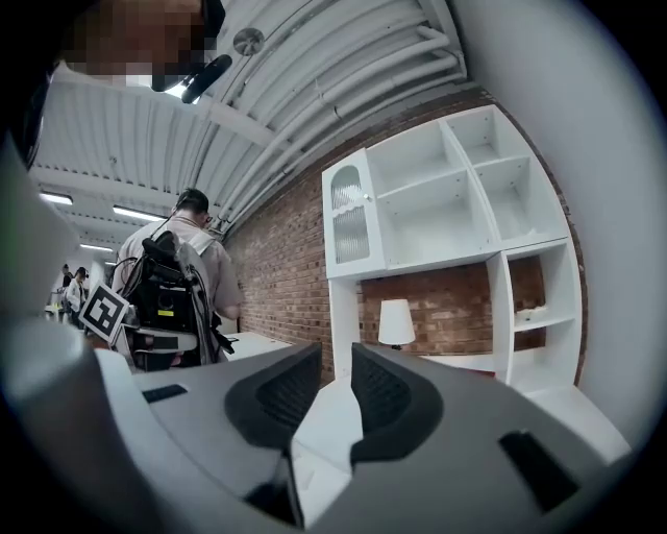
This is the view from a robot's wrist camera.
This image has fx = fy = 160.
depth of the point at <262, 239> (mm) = 1993
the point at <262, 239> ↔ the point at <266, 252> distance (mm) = 264
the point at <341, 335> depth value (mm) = 764
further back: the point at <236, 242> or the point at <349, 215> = point at <236, 242>
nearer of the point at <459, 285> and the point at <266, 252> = point at <459, 285>
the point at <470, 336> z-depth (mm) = 606
